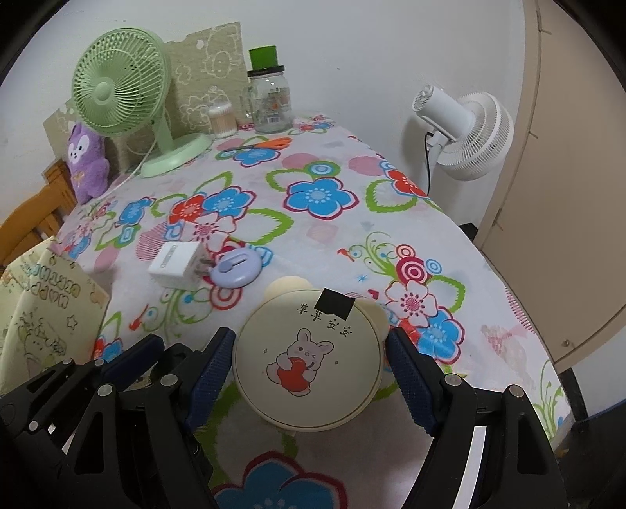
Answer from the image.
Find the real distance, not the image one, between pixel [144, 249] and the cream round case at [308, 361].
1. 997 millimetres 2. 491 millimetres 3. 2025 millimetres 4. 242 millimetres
4.

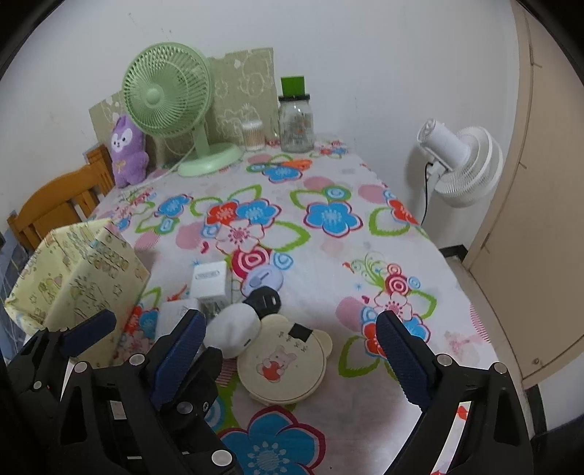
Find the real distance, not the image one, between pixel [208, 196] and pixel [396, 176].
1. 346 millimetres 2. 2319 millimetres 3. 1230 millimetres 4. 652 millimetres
4.

